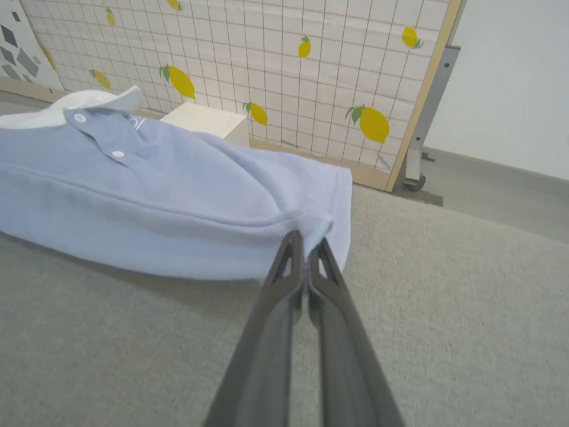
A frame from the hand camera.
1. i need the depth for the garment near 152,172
318 millimetres
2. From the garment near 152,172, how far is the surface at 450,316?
316 millimetres
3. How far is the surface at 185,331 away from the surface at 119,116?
285 millimetres
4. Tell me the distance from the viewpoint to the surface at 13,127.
315 millimetres
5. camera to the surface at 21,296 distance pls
225 millimetres
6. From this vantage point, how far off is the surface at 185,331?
212 millimetres
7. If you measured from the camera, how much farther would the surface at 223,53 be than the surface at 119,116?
425 millimetres
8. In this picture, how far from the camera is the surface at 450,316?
229 millimetres
